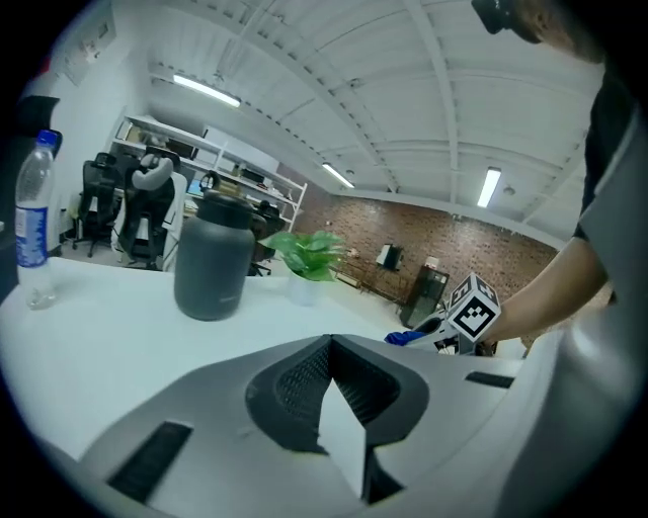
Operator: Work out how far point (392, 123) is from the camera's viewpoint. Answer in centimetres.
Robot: 184.6
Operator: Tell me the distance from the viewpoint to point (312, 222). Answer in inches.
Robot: 214.1
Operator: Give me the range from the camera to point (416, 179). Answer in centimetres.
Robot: 310.3
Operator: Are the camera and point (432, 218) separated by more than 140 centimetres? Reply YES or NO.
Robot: YES
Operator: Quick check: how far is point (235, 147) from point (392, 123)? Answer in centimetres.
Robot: 362.9
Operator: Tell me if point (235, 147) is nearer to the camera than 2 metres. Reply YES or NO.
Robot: NO
